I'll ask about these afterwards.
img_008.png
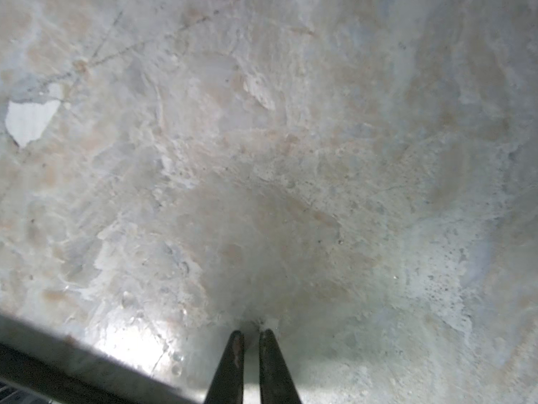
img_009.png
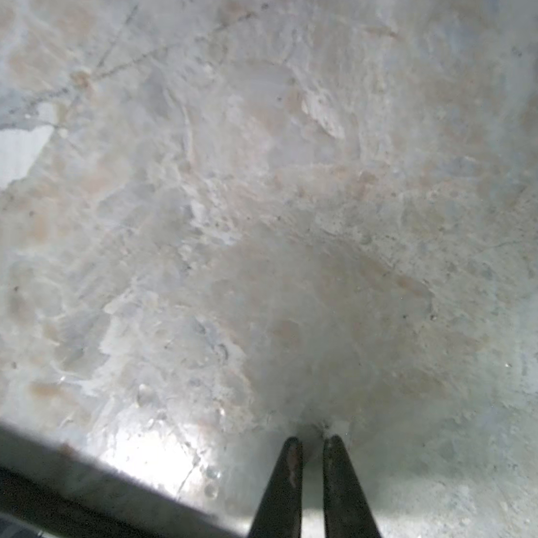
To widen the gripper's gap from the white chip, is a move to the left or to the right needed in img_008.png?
right
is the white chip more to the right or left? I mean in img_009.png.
left
